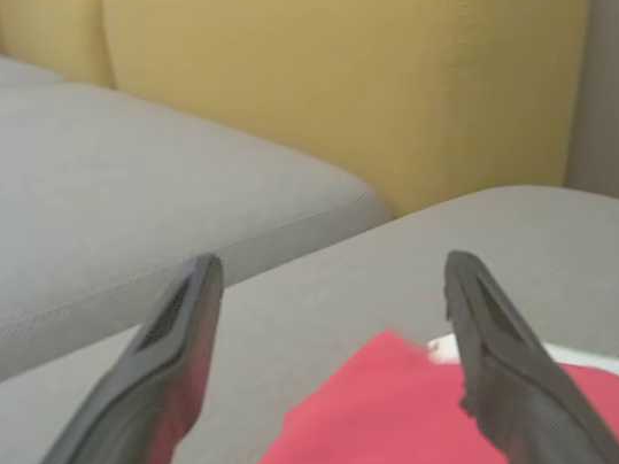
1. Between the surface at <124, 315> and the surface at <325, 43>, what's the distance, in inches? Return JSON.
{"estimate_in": 18.6}
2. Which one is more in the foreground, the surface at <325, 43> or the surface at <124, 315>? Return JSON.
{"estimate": "surface at <124, 315>"}
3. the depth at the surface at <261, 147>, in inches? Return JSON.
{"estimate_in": 32.0}
